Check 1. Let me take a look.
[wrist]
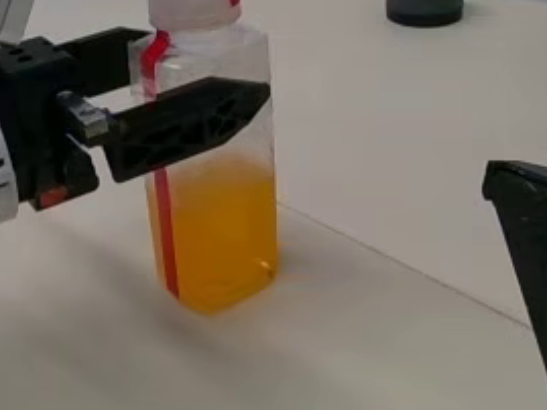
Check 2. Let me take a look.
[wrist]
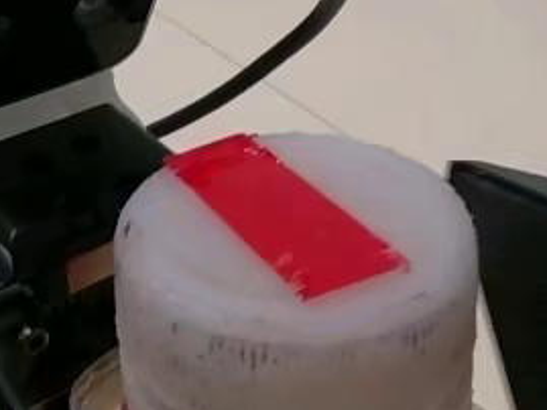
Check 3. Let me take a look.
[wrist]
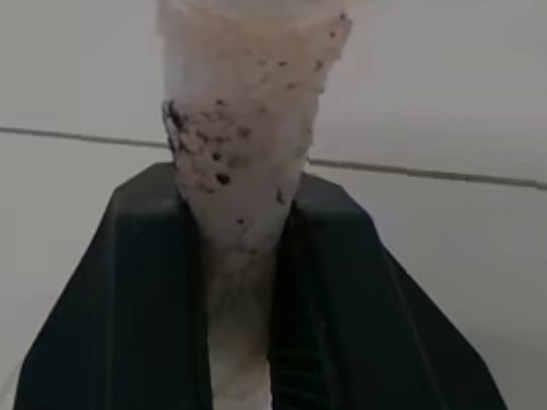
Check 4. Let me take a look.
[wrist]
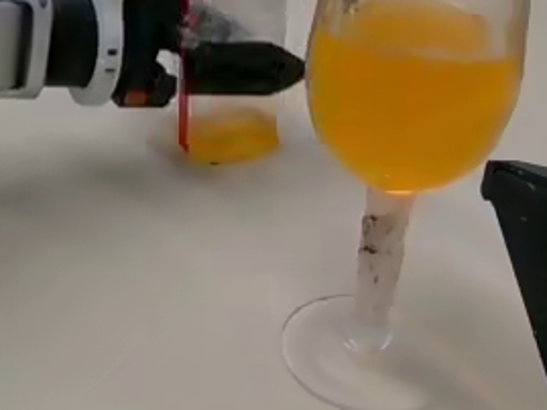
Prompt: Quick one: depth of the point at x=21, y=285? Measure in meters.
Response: Roughly 0.349m.

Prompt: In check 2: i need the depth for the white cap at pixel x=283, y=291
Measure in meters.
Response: Roughly 0.081m.

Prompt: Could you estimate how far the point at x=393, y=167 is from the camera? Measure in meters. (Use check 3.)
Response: Roughly 0.182m.

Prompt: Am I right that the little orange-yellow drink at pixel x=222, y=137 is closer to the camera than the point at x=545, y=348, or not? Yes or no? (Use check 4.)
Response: No.

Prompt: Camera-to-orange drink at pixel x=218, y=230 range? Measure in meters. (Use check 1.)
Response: Roughly 0.369m.

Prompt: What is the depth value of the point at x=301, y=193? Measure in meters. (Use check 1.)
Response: Roughly 0.476m.

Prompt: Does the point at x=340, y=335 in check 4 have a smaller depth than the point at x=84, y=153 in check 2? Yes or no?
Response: No.

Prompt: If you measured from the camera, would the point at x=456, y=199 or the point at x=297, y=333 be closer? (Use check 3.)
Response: The point at x=297, y=333.

